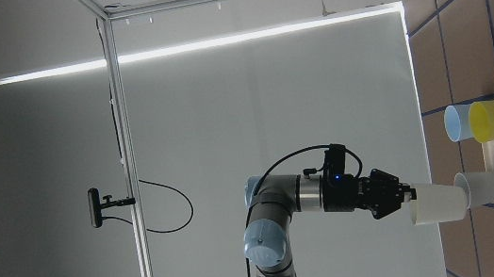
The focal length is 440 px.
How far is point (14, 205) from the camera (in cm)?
267.2
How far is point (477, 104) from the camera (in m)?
0.80
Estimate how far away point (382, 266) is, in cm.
246.5
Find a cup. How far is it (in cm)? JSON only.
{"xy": [484, 188], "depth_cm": 88.2}
